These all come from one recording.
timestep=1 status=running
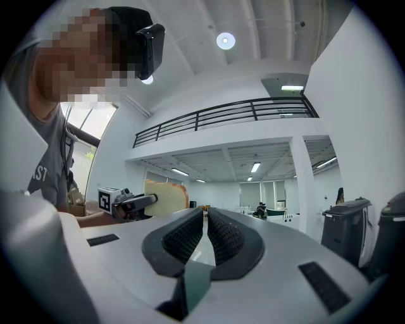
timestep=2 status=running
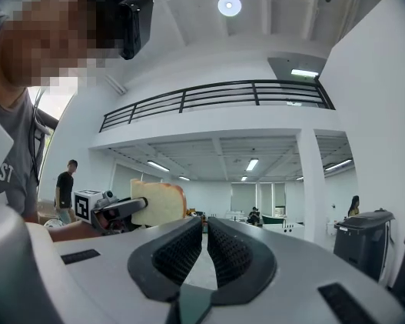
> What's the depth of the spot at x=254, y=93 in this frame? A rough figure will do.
~2.0 meters
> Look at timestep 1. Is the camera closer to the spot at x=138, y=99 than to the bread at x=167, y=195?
no
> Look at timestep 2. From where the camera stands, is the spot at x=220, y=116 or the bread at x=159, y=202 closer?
the bread at x=159, y=202
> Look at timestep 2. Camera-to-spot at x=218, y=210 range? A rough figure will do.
~6.1 meters
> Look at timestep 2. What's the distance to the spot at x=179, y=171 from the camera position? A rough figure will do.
~5.4 meters
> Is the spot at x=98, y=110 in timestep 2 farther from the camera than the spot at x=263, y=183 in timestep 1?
no
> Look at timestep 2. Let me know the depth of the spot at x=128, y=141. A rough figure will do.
~2.3 meters
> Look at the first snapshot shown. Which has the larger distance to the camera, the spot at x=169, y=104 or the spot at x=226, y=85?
the spot at x=169, y=104
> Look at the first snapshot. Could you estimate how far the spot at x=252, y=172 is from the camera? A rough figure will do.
~3.5 meters
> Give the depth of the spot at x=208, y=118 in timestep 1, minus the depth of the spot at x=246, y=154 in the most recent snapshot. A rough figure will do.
-0.6 meters
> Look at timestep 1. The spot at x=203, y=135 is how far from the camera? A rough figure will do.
~2.1 meters
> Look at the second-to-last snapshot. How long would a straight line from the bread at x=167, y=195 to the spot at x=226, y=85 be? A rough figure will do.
~3.9 meters
